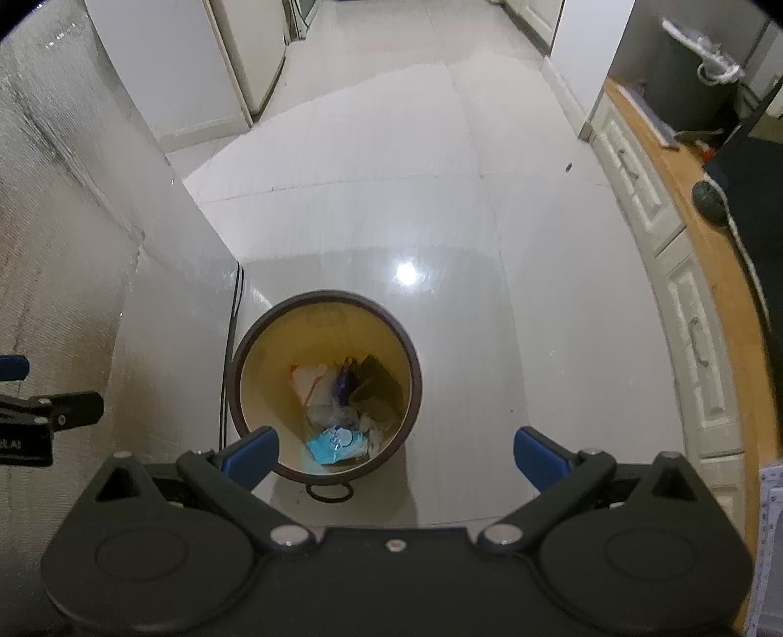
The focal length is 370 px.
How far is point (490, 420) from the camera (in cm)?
68.8
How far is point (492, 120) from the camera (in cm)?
96.9
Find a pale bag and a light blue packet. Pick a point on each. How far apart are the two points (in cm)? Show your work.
Pale bag: at (306, 382), depth ≈ 58.5 cm
Light blue packet: at (338, 444), depth ≈ 57.7 cm
Difference in the image plane ≈ 11.3 cm
Depth difference = 58.5 - 57.7 = 0.8 cm
Distance = √(difference in the image plane² + depth difference²) = √(11.3² + 0.8²) = 11.3 cm
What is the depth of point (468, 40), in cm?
117.9
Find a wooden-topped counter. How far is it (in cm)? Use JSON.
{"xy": [709, 254], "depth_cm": 53.0}
